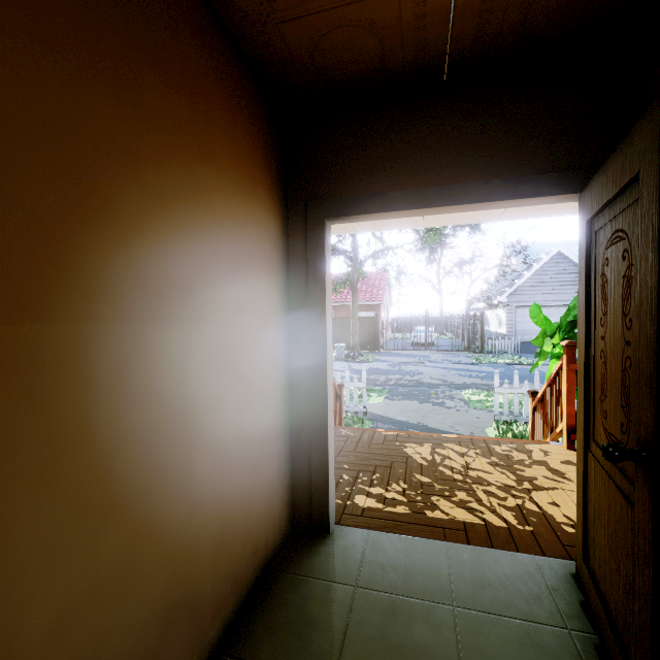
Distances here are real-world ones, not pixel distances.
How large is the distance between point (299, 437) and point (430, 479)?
145 centimetres

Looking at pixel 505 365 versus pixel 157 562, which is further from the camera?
pixel 505 365

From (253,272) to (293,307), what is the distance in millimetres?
543

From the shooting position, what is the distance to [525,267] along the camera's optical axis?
2562 cm

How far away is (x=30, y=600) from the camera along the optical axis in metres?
0.75

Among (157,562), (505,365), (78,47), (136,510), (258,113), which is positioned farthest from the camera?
(505,365)

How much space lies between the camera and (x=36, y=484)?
760 millimetres

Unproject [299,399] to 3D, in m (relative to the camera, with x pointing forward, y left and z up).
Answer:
(2.27, 0.21, -0.48)

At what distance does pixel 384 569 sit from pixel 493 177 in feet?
7.71

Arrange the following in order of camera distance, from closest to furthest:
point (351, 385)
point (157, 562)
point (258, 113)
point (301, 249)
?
1. point (157, 562)
2. point (258, 113)
3. point (301, 249)
4. point (351, 385)

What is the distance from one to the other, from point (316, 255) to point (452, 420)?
6567 mm

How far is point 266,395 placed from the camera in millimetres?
1899

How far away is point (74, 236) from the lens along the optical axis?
85cm

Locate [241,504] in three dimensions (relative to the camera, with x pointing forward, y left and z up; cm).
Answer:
(163, 44, -86)

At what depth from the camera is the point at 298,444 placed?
2.28m

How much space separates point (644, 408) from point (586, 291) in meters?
0.83

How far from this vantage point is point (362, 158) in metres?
2.09

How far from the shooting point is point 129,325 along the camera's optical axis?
1.01 metres

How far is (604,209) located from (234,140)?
1.74 meters

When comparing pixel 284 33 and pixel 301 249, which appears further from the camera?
pixel 301 249

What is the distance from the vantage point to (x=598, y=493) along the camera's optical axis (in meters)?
1.54

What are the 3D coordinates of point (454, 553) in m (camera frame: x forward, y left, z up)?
(2.04, -0.77, -1.38)

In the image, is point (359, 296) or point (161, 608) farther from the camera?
point (359, 296)
